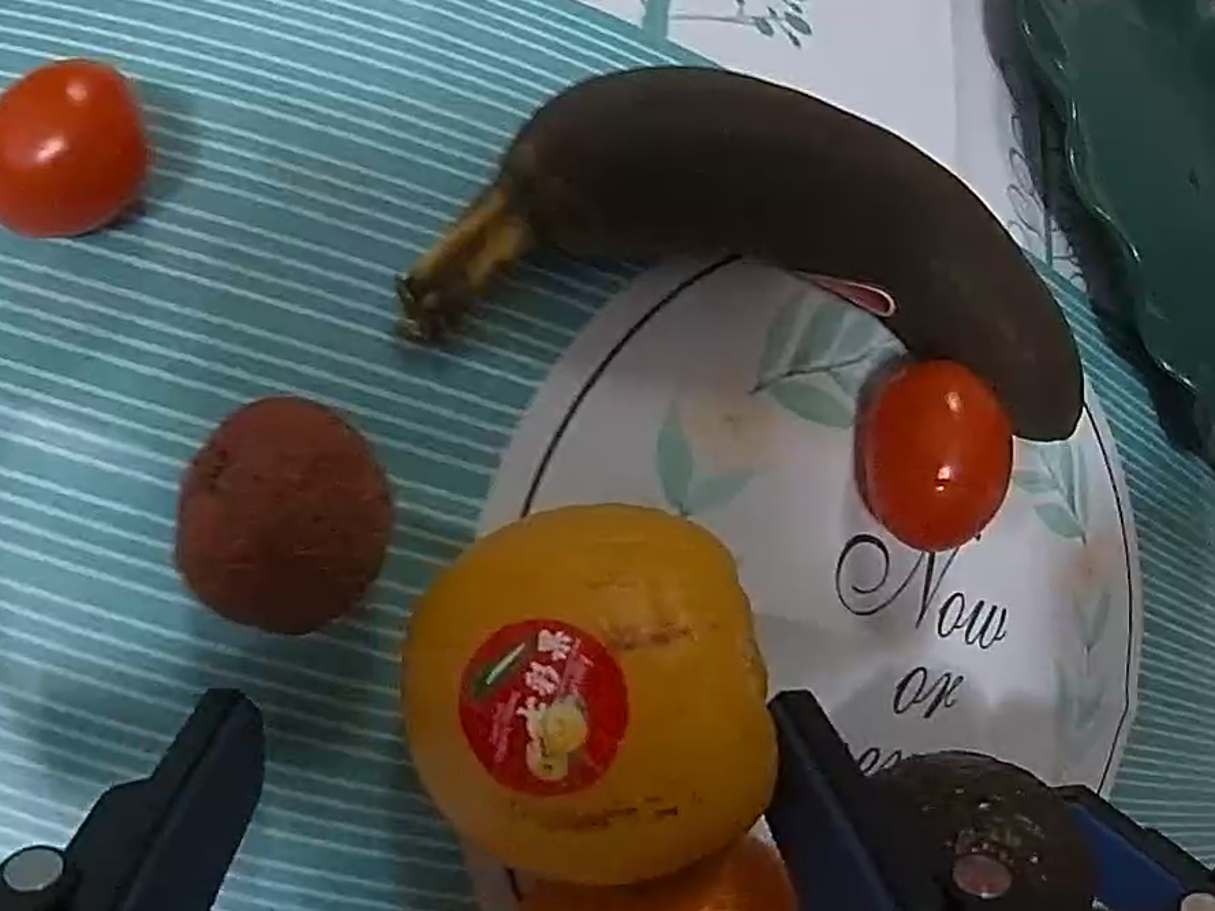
To get to the red sticker, which way along the depth axis does the browned banana move, closer to the camera or farther from it?
closer
Which horizontal direction does the red sticker take toward the browned banana in this image, right or left?
right
To get to the red sticker, does the brown round fruit located at <284, 512> need to travel up or down in the frame?
down
Based on the image, is the brown round fruit located at <284, 512> more than 5.1 cm across?
Nope.
